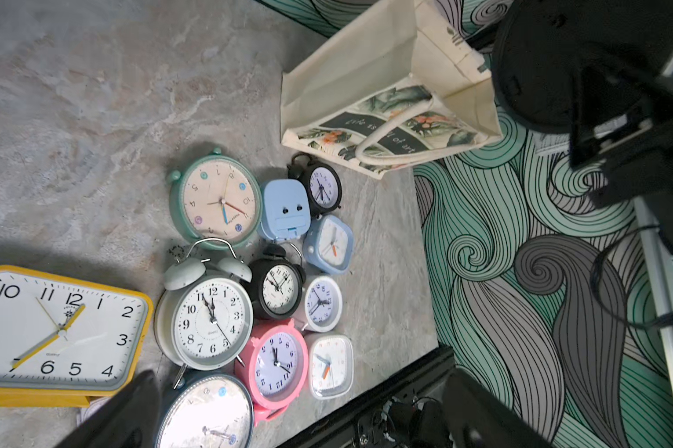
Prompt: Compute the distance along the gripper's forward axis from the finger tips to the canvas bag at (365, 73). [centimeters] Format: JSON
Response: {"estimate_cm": 38.2}

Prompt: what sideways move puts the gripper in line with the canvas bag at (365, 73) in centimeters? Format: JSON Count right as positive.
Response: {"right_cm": 8.7}

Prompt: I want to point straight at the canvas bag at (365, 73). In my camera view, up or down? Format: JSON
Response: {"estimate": "up"}

